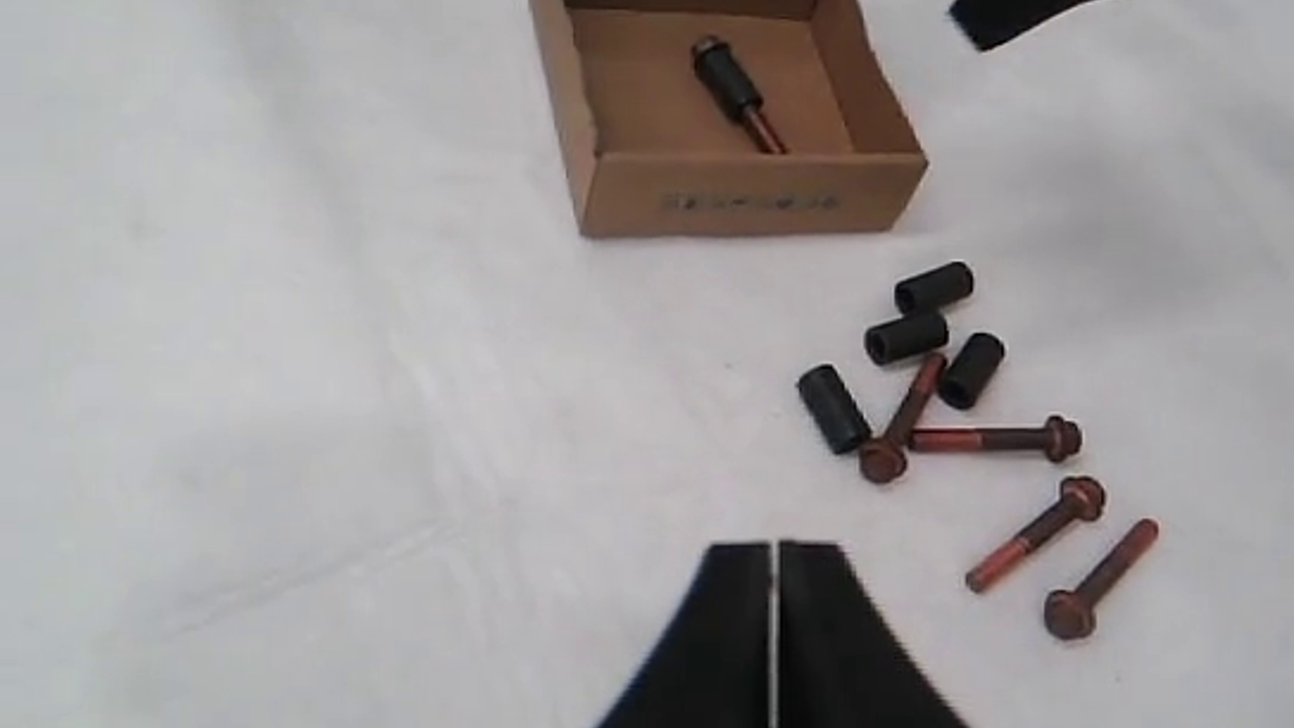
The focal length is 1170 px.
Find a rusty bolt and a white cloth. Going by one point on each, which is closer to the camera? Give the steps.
Rusty bolt: at (1081, 498), depth: about 46.9 cm
White cloth: at (377, 457), depth: about 41.4 cm
Comparison: 41.4 < 46.9
Closer to the camera: white cloth
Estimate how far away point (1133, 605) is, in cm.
46.3
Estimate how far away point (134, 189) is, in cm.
44.9
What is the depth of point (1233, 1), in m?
0.722
